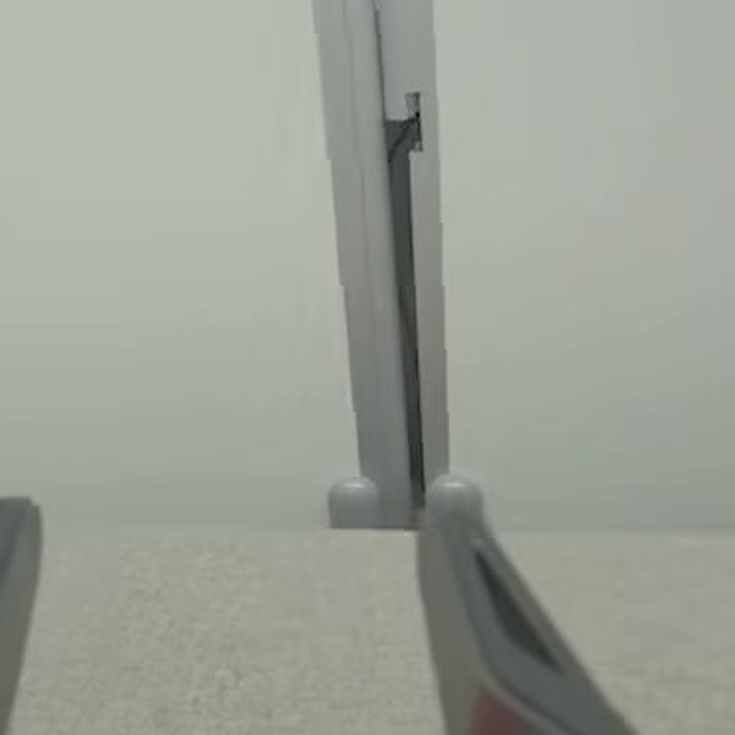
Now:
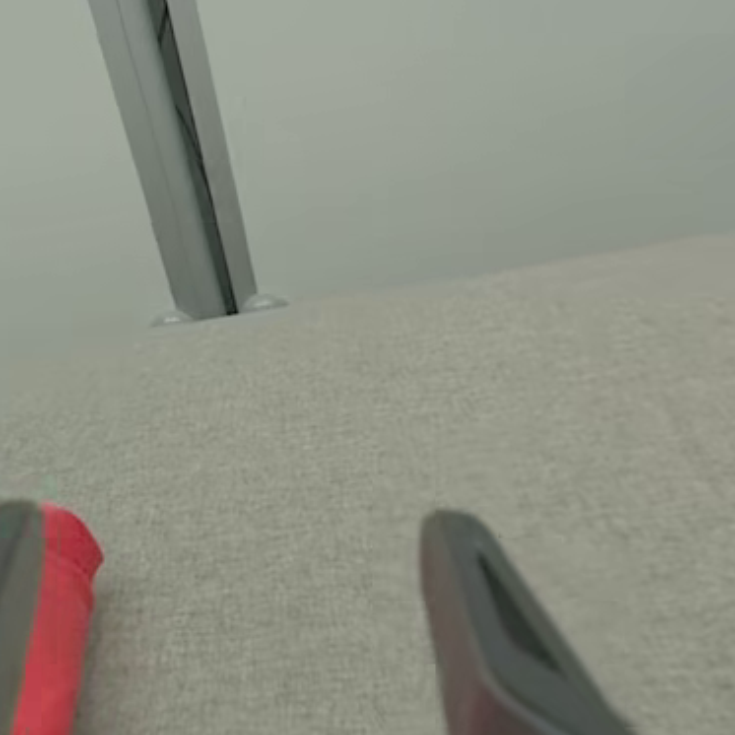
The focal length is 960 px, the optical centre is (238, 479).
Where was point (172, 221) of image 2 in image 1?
[373, 388]
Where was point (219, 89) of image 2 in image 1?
[447, 268]
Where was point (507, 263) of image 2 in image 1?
[725, 483]
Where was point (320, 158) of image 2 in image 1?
[539, 349]
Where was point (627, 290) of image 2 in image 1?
out of view
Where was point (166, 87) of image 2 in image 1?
[391, 258]
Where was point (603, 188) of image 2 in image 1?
out of view
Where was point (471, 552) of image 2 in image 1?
on the gripper
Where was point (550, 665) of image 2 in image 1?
on the gripper
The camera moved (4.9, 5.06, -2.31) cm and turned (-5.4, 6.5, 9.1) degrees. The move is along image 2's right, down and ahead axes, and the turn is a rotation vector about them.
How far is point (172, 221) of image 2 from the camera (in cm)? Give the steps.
Same point in image 1: (373, 388)
Lens distortion: small
Without the rotation = (373, 388) rotated by (5.4, -6.5, -9.1) degrees = (241, 285)
Parallax in x = 241 - 172 = 69 px
Pixels from centre = 241 - 238 = 3 px
Depth = (focal length × move right - pixels from centre × move ahead) / parallax = (960 × 4.9 - 3 × (-2.31)) / 69 = (4704 - (-6.93)) / 69 = 4710.93 / 69 = 68.3 cm
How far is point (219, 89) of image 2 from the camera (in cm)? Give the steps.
Same point in image 1: (447, 268)
Lens distortion: small
Without the rotation = (447, 268) rotated by (5.4, -6.5, -9.1) degrees = (296, 153)
Parallax in x = 296 - 219 = 77 px
Pixels from centre = 296 - 238 = 58 px
Depth = (focal length × move right - pixels from centre × move ahead) / parallax = (960 × 4.9 - 58 × (-2.31)) / 77 = (4704 - (-133.98)) / 77 = 4837.98 / 77 = 62.8 cm
